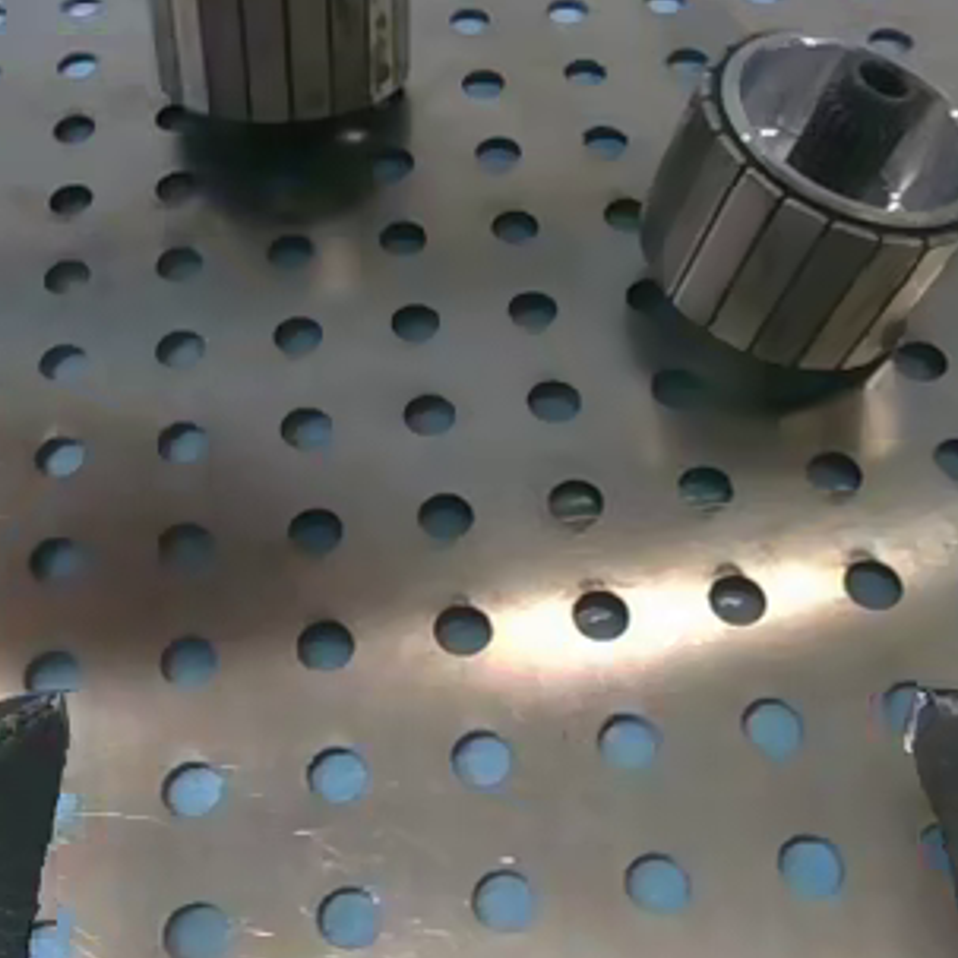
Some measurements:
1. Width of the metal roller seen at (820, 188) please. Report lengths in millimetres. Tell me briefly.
About 34 mm, judging by the image.
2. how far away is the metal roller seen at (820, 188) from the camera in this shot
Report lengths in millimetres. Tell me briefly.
138 mm from the camera.
